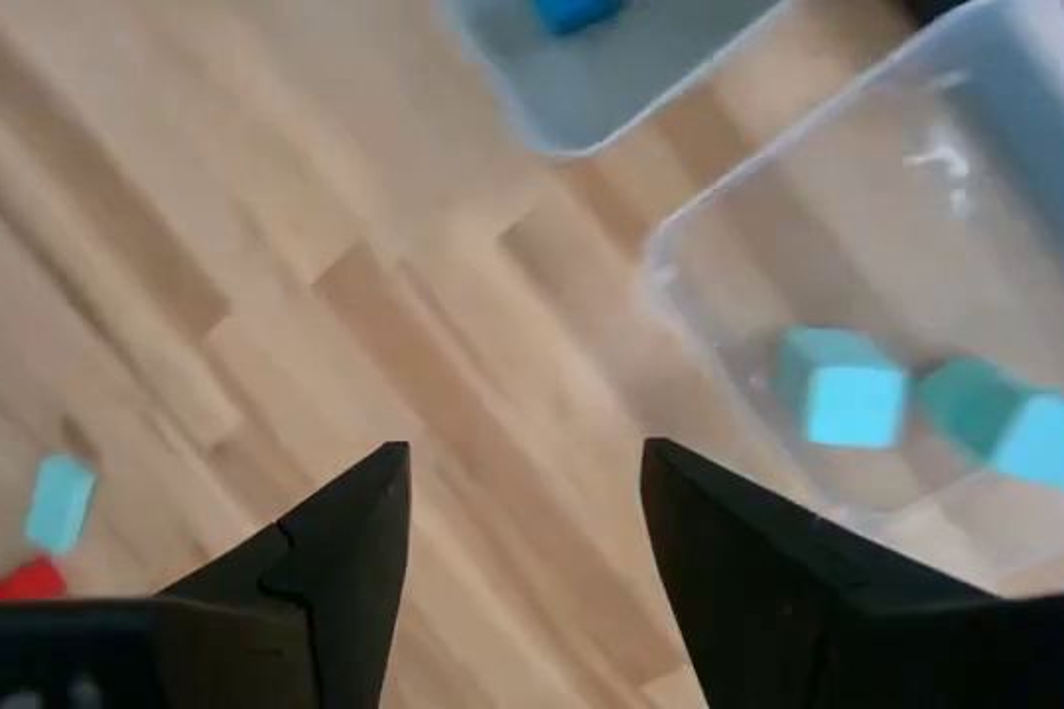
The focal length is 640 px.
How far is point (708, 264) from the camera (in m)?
0.30
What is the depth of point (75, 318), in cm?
37.9
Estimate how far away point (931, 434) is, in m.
0.29
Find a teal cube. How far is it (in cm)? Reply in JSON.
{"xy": [840, 377], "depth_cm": 23.1}
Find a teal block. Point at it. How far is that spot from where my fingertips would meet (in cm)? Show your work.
Where the fingertips would meet: pixel (536, 465), depth ≈ 10.9 cm
Teal block: pixel (64, 475), depth ≈ 40.3 cm
Ahead = object depth − fingertip depth = 40.3 − 10.9 = 29.4 cm
Right of the fingertips ≈ -27.1 cm
Down from the fingertips ≈ 5.7 cm
Distance = √(ahead² + right² + down²) = √(29.4² + (-27.1)² + 5.7²) = 40.4 cm
